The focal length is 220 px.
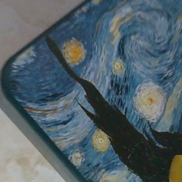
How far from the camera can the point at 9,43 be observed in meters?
0.166

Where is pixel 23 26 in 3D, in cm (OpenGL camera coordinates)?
(-5.6, 5.4, -17.3)

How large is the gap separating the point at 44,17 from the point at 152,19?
9.2cm

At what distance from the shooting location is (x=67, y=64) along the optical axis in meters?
0.107

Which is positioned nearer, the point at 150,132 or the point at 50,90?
the point at 50,90

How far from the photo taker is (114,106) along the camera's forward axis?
119 mm

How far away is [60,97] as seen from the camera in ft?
0.340

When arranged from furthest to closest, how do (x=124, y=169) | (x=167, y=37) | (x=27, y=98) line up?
(x=167, y=37), (x=124, y=169), (x=27, y=98)

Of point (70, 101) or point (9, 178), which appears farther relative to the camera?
point (9, 178)

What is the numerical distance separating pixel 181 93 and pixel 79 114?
0.241 ft

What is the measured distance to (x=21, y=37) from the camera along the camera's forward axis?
0.171m

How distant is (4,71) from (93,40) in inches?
1.95

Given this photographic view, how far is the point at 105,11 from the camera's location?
4.78 inches

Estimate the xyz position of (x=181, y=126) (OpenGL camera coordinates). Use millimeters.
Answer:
(55, -22, -143)

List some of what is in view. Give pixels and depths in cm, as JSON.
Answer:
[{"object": "blue painted tin", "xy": [119, 78], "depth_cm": 12.2}]

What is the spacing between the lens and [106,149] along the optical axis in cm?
11.4

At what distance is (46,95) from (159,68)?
7.5 cm

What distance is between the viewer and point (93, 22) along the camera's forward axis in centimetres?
11.7
